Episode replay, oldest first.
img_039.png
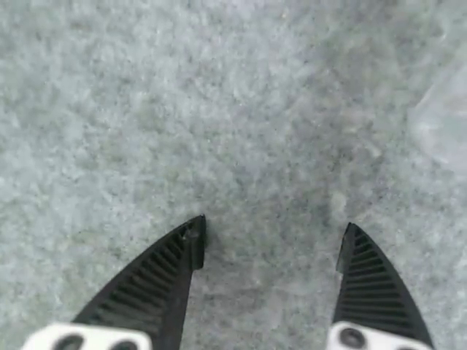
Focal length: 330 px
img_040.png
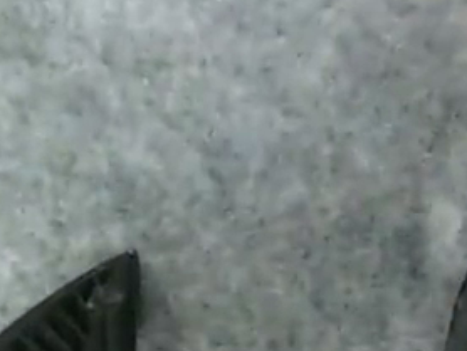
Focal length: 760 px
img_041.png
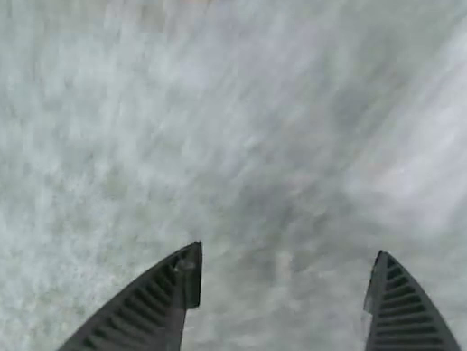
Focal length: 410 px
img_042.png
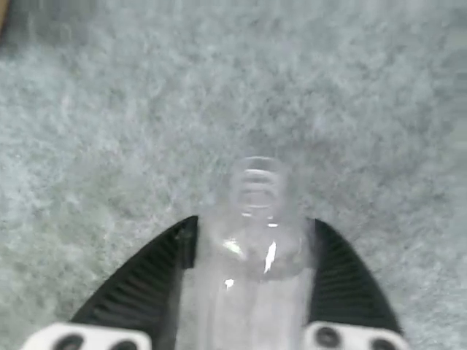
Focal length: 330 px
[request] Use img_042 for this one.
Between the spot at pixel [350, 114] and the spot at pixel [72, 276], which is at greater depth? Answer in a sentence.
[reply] From the camera's viewpoint, the farther of the spot at pixel [350, 114] and the spot at pixel [72, 276] is the spot at pixel [72, 276].
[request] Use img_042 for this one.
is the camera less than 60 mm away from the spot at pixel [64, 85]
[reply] No
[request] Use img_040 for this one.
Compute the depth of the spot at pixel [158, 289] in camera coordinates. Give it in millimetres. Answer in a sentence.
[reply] Measured from the camera, the spot at pixel [158, 289] is 126 mm away.
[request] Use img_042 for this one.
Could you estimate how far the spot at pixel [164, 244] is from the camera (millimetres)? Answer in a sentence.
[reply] The camera sees the spot at pixel [164, 244] at a depth of 108 mm.
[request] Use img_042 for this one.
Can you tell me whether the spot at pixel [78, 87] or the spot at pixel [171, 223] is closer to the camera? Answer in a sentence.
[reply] Comparing the spot at pixel [78, 87] and the spot at pixel [171, 223], the smaller distance from the camera belongs to the spot at pixel [78, 87].
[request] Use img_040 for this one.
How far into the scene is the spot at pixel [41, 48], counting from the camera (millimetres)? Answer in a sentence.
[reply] Measured from the camera, the spot at pixel [41, 48] is 118 mm away.
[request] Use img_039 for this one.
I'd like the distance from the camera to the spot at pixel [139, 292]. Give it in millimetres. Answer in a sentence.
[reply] Measured from the camera, the spot at pixel [139, 292] is 89 mm away.
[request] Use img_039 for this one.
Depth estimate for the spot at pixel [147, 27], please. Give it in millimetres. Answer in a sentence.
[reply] Seen from the camera, the spot at pixel [147, 27] lies at a depth of 114 mm.
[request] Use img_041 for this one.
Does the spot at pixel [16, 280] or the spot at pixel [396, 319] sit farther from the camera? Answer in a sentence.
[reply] Checking the spot at pixel [16, 280] against the spot at pixel [396, 319], the farther from the camera turns out to be the spot at pixel [16, 280].
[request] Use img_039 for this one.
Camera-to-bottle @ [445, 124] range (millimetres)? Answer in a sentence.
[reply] Along the camera's viewing axis, the bottle @ [445, 124] is 133 mm out.
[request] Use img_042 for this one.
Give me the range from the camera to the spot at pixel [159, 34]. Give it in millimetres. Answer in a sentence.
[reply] From where the picture was taken, the spot at pixel [159, 34] is about 112 mm away.
